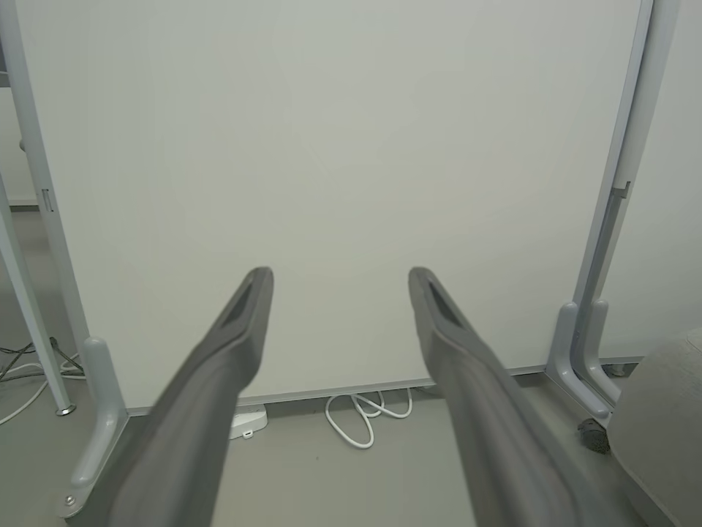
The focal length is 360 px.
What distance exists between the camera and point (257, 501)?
628 mm

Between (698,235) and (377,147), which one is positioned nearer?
(377,147)

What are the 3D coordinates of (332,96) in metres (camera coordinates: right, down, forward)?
(-0.029, -0.264, 0.556)

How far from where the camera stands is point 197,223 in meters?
0.598

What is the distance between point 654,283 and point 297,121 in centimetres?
87.2

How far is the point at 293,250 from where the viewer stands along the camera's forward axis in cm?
64.2

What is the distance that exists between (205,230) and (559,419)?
2.757ft

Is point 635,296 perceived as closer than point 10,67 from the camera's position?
No

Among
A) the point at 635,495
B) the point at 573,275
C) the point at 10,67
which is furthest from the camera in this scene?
the point at 573,275

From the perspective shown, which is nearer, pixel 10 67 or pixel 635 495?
pixel 10 67

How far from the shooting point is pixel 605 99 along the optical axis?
0.627 metres

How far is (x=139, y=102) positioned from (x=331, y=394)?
2.103 feet

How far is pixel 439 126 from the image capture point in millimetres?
600

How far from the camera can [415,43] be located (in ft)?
1.786

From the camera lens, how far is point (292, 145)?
574 millimetres

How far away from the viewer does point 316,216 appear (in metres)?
0.625

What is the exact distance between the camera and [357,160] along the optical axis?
60.0 cm

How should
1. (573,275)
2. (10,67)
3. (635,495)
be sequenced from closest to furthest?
(10,67)
(635,495)
(573,275)

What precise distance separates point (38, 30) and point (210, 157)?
28.1cm

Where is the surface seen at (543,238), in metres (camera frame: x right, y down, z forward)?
(0.390, -0.050, 0.719)

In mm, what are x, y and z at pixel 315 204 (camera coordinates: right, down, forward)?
(-60, -103, 617)

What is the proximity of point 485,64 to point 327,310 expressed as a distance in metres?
0.512

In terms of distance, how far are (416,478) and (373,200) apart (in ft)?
1.698
